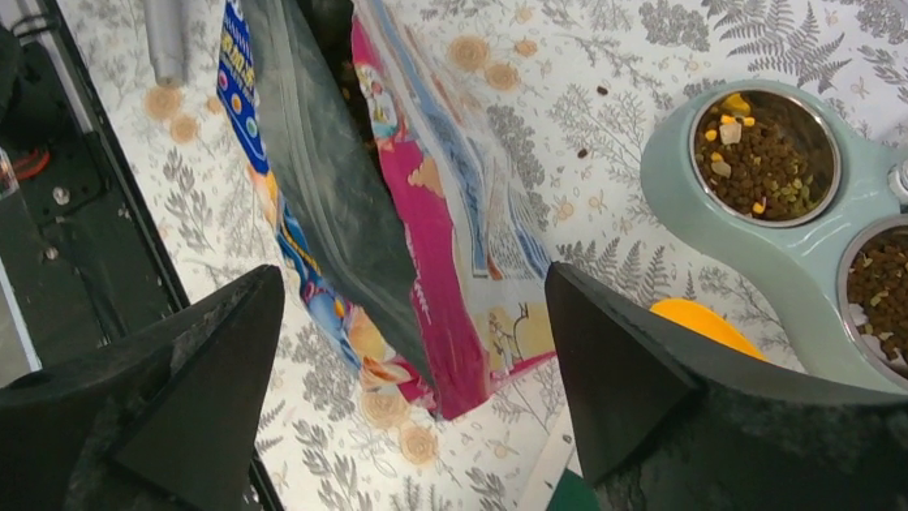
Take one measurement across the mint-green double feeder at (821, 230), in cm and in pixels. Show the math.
Actual span ~ 14.8 cm
Edge pixels: (761, 290), (900, 153)
Span in the image = sqrt((900 - 761)**2 + (290 - 153)**2) = 195 px
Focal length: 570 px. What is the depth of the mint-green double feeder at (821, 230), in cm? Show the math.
Distance = focal length * actual span / span in the image = 570 * 14.8 / 195 = 43.3 cm
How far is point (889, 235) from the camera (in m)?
0.42
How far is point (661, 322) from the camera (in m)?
0.10
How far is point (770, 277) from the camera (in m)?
0.44
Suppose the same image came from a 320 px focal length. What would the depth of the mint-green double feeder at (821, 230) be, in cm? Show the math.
Distance = focal length * actual span / span in the image = 320 * 14.8 / 195 = 24.3 cm
